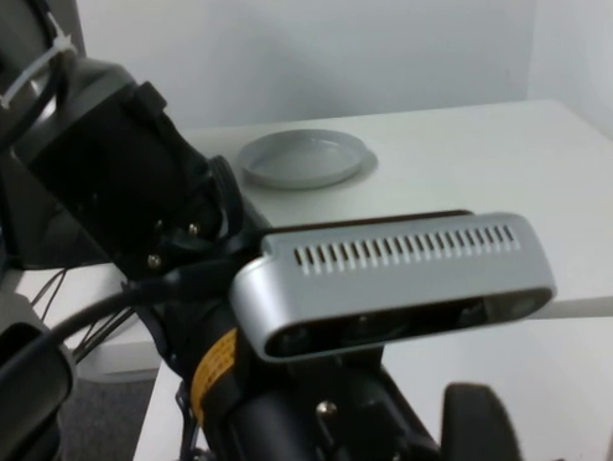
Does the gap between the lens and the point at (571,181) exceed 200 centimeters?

No

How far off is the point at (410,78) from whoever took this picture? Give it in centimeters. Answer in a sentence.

Seen from the camera, the point at (410,78) lies at a depth of 169.2 centimeters.

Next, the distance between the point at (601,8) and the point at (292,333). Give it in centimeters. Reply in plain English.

Straight-line distance, the point at (601,8) to the point at (292,333): 120.1 centimeters.

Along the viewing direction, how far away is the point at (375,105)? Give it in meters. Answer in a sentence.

In camera coordinates, the point at (375,105) has a depth of 1.732 meters.

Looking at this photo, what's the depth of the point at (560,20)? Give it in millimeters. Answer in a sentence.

From where the picture was taken, the point at (560,20) is about 1416 millimeters away.

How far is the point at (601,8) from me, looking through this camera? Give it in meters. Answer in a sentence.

In camera coordinates, the point at (601,8) has a depth of 1.221 meters.

